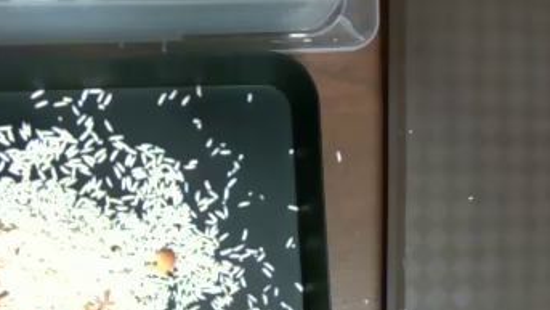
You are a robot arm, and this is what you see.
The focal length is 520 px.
Q1. Which of these is closer to the viewer: the surface at [520, 246] or the surface at [300, 7]?
A1. The closer one is the surface at [300, 7].

Q2. What is the depth value of the rice @ [80, 254]?
A2. Roughly 28.8 cm.

Q3. Estimate the distance between the camera and the surface at [411, 40].
A3. 30.8 cm or so.

Q4. If you measured straight from the surface at [411, 40] to the rice @ [80, 254] with a ruler, what would you get?
A4. Around 21.9 cm.

